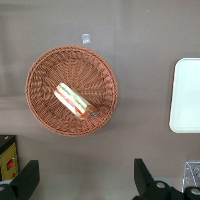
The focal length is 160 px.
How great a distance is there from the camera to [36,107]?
53.3cm

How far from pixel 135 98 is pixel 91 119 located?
0.17 m

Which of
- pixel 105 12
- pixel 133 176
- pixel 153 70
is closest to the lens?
pixel 105 12

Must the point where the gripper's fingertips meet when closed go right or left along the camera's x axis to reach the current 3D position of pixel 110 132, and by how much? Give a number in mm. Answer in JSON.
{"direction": "right", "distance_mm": 54}

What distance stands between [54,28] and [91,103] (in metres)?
0.28

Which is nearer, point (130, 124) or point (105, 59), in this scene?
point (105, 59)

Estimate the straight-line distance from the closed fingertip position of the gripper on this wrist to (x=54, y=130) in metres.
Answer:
0.40

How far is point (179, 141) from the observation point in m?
0.60

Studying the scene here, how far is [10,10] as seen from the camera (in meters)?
0.52

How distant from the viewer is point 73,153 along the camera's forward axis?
61.3 cm

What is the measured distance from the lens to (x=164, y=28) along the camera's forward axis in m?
0.53

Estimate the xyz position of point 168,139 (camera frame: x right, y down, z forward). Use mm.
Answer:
(254, 146, 602)

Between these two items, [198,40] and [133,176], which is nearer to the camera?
[198,40]

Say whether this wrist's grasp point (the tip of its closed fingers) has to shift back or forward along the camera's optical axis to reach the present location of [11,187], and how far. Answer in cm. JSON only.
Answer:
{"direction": "back", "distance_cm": 6.0}

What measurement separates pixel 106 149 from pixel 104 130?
79 millimetres

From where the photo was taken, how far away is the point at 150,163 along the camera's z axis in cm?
62.1

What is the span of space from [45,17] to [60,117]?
33.8 centimetres

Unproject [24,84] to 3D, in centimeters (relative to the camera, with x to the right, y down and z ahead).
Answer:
(-26.6, -5.5, 56.4)

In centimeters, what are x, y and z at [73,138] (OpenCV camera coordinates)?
(-9.9, 14.3, 60.1)

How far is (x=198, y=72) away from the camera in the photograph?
0.55 meters

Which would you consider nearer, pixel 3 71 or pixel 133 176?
pixel 3 71

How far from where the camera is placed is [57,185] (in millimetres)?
640

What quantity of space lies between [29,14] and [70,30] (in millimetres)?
142

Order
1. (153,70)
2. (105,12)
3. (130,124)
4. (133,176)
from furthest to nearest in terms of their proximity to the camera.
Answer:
(133,176) → (130,124) → (153,70) → (105,12)

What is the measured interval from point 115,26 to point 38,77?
300mm

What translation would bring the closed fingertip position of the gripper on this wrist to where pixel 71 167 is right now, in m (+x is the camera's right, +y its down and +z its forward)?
(-0.097, 0.208, 0.462)

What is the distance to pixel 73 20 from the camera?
52.5 centimetres
